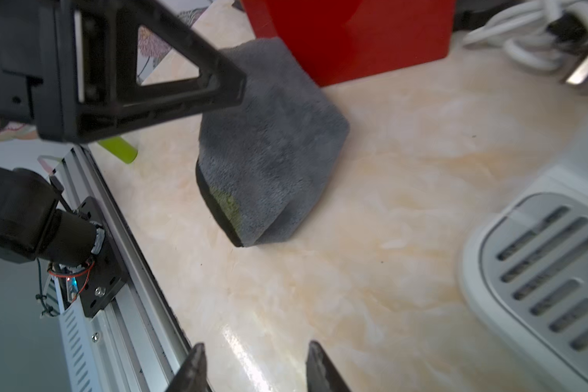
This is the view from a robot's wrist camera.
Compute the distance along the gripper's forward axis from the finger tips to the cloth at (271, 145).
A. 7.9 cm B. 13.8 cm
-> B
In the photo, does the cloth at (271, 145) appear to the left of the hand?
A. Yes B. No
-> B
